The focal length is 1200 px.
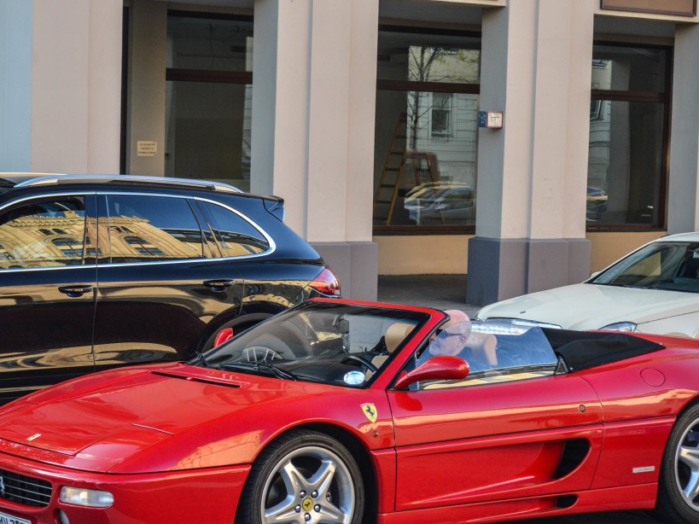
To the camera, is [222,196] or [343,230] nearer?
[222,196]

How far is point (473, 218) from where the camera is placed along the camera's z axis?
2075cm

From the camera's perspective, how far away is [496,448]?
5807 millimetres

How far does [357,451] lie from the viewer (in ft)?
18.1

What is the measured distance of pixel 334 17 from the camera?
15.7 metres

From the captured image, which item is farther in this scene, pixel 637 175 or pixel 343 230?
pixel 637 175

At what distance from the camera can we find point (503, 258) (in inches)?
663

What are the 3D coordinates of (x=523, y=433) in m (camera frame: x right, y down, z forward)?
(0.86, 0.84, 5.87)

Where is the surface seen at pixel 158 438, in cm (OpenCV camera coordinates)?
(-81, 75, 507)

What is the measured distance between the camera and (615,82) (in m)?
21.1

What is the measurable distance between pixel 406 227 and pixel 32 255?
40.9ft

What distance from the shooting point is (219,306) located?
862cm

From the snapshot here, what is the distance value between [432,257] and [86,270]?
12457 millimetres

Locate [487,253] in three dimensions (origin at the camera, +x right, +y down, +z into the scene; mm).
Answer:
(1969, -114, 17057)

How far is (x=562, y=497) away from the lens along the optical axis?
6024 mm

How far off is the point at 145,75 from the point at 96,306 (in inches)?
410

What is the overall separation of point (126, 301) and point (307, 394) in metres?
3.05

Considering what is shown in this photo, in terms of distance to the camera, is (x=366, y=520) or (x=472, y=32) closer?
(x=366, y=520)

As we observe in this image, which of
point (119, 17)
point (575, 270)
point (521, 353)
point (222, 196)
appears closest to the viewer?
point (521, 353)

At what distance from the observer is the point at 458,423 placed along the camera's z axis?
5.71 meters

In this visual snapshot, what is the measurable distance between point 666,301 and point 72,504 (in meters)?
6.60

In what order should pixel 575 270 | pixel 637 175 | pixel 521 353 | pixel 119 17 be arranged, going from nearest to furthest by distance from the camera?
1. pixel 521 353
2. pixel 119 17
3. pixel 575 270
4. pixel 637 175

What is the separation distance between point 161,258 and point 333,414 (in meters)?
3.42
